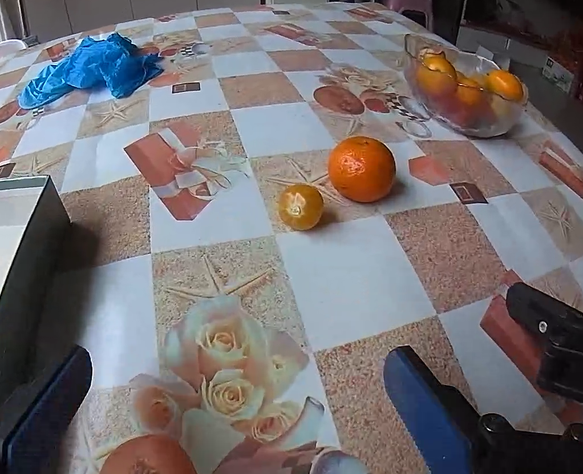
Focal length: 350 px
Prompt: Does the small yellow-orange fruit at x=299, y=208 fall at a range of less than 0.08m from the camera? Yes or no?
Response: No

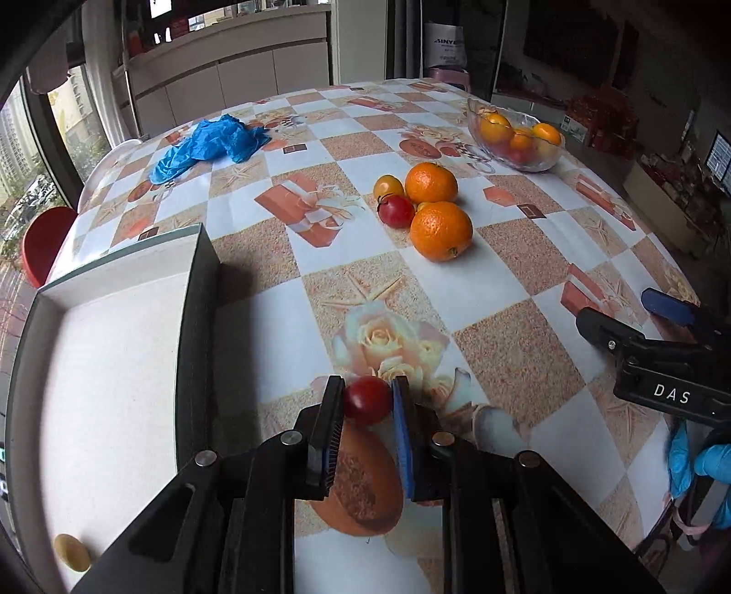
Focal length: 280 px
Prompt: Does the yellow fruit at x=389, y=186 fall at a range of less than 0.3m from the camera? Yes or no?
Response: Yes

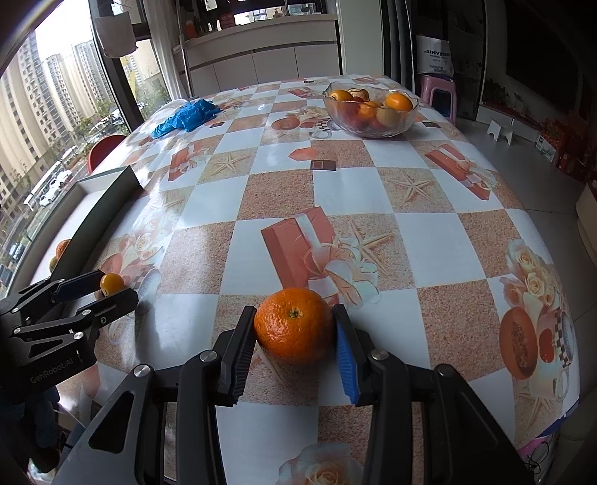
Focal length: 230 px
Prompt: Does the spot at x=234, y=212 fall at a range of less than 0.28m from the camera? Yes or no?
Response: Yes

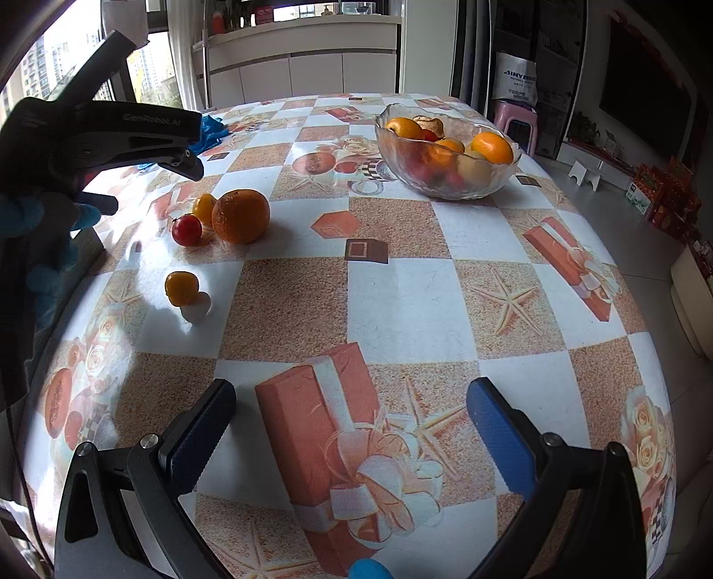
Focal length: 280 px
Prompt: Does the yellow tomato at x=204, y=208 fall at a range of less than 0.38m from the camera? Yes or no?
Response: Yes

